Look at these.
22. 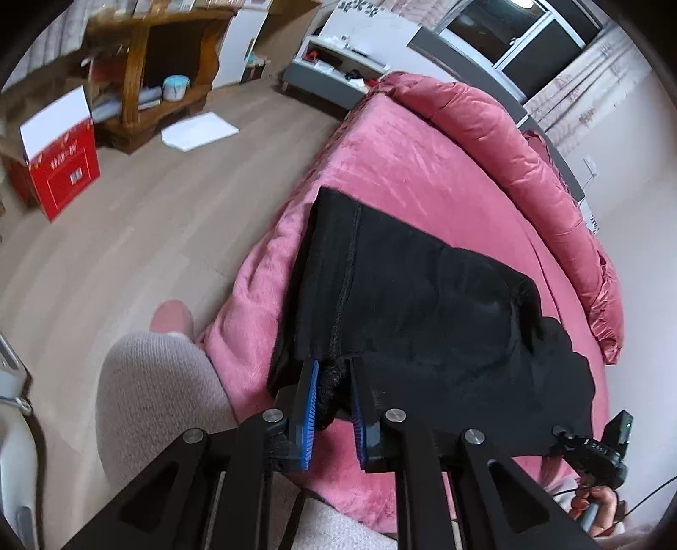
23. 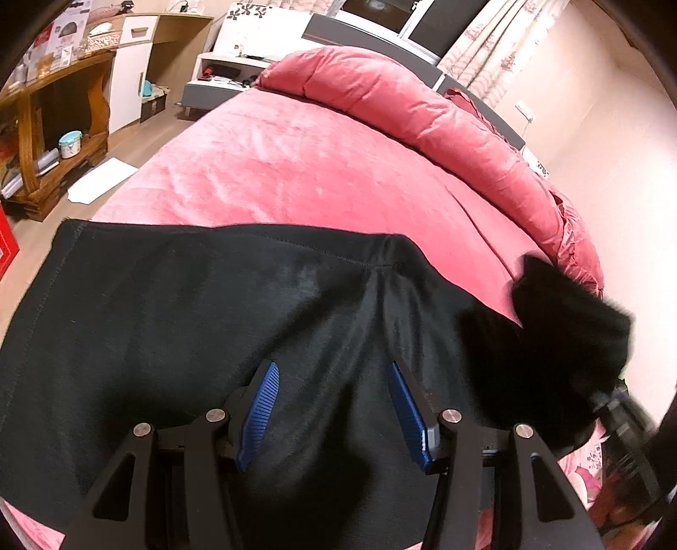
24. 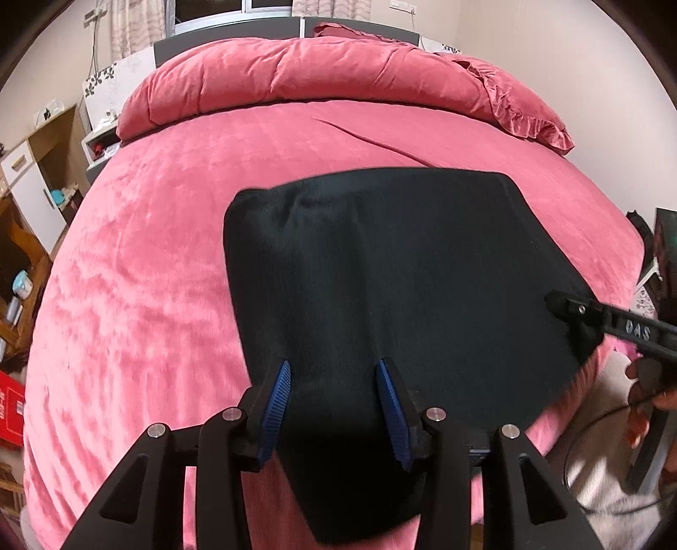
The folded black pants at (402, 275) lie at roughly 6.1 inches from the camera.
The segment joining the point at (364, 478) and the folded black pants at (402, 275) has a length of 4.6 inches.
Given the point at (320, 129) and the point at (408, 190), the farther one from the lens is the point at (320, 129).
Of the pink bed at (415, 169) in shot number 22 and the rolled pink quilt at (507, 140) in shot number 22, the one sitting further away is the rolled pink quilt.
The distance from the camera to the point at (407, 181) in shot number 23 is 16.2 inches.
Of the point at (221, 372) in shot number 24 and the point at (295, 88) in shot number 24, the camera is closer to the point at (221, 372) in shot number 24.
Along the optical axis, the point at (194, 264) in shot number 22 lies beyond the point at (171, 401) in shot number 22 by 20.6 inches.
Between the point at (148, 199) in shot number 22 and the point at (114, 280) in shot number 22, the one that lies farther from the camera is the point at (148, 199) in shot number 22.
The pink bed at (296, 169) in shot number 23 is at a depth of 11.6 inches.
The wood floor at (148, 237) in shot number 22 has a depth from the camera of 23.5 inches.
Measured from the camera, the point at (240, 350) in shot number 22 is 6.1 inches away.
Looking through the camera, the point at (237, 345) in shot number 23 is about 5.2 inches away.
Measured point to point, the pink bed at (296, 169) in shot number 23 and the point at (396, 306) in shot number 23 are 8.2 inches apart.
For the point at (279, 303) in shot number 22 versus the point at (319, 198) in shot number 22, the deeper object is the point at (319, 198) in shot number 22.
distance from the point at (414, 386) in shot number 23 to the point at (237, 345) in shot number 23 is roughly 3.6 inches
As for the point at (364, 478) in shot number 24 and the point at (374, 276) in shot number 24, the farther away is the point at (374, 276) in shot number 24.
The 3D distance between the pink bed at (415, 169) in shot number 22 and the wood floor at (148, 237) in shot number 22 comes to 27.5 inches.
